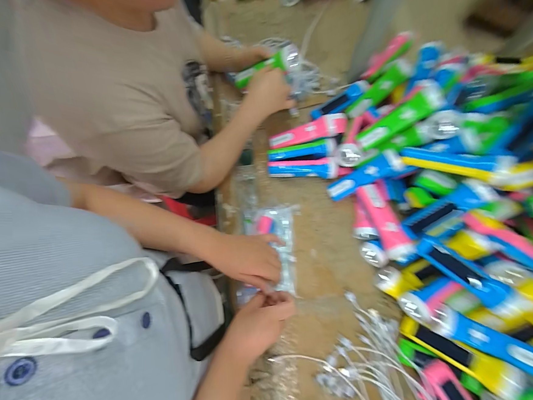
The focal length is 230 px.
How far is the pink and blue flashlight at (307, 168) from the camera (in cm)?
58.3
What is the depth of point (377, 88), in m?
0.567
